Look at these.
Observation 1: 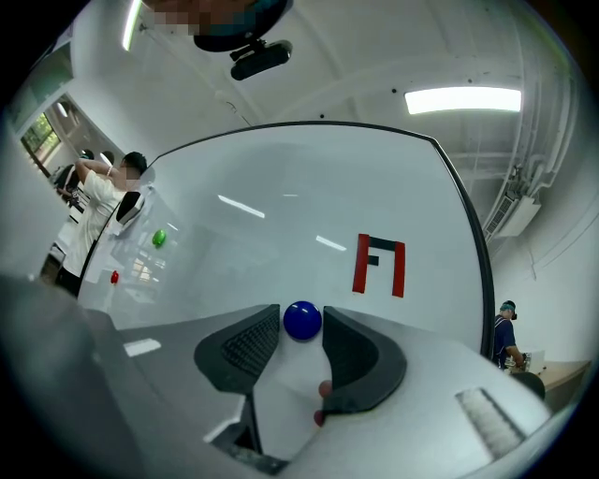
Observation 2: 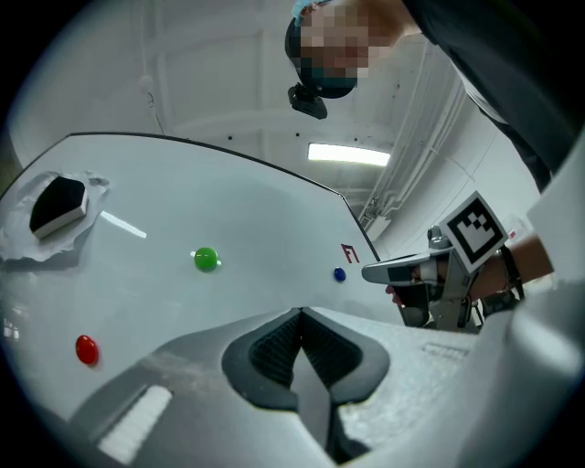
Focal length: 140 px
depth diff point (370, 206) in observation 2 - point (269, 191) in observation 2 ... 247.3 cm
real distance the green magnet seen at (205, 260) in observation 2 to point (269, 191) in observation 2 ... 23.6 cm
